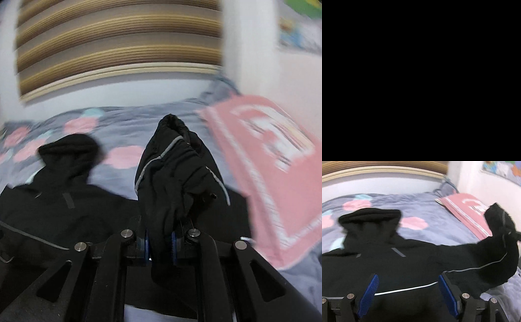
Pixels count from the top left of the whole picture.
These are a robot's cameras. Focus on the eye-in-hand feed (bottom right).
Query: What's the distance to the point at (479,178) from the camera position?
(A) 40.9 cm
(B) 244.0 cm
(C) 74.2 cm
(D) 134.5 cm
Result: (C) 74.2 cm
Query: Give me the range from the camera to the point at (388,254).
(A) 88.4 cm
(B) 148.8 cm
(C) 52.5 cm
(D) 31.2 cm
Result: (D) 31.2 cm
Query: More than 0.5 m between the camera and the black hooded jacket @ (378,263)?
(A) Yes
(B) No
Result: (B) No
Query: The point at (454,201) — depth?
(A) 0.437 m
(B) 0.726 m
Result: (B) 0.726 m
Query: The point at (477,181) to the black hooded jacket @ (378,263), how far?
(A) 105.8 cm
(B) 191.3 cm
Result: (A) 105.8 cm
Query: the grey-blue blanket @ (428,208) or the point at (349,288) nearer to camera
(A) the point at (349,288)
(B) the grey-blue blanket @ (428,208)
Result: (A) the point at (349,288)
